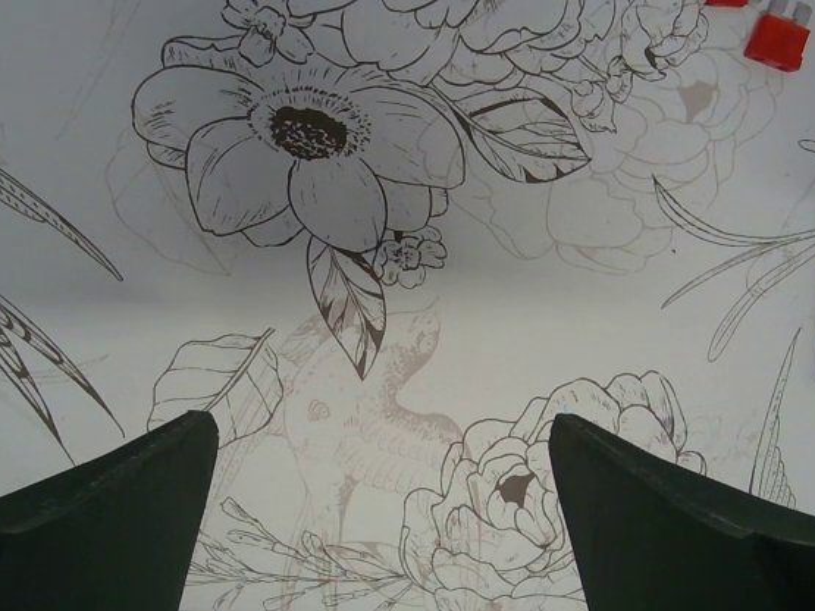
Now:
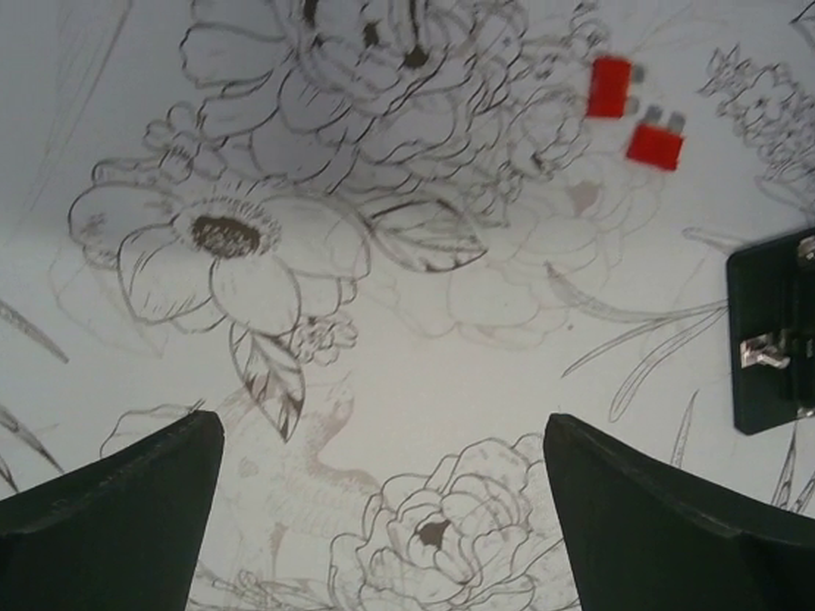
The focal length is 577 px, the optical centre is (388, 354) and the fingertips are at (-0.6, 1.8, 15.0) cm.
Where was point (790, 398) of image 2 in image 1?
out of view
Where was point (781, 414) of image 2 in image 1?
out of view
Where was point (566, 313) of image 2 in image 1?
[670, 234]
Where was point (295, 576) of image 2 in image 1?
[364, 539]
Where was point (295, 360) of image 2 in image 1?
[378, 282]
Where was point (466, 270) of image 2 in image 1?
[568, 182]
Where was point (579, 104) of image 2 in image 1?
out of view
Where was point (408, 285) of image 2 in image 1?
[506, 197]
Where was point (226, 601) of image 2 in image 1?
[286, 568]
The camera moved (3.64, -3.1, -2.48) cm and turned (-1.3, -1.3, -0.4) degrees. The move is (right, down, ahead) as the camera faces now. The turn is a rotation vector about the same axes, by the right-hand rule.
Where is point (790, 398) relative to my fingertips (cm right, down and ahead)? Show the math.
Same point in image 1: out of view, so can't triangulate
Depth by eye ~ 24.6 cm
Right of the camera ~ 17.4 cm
Down from the camera ~ 1.9 cm
From the fingertips = (right, down, depth) - fingertips = (17.4, 1.9, 24.6) - (-0.6, 1.8, 15.0) = (18.0, 0.1, 9.6) cm
Between the fingers? no
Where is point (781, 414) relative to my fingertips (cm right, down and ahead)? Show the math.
Same point in image 1: out of view, so can't triangulate
Depth by eye ~ 25.3 cm
Right of the camera ~ 17.5 cm
Down from the camera ~ 2.7 cm
From the fingertips = (right, down, depth) - fingertips = (17.5, 2.7, 25.3) - (-0.6, 1.8, 15.0) = (18.1, 0.9, 10.3) cm
Between the fingers? no
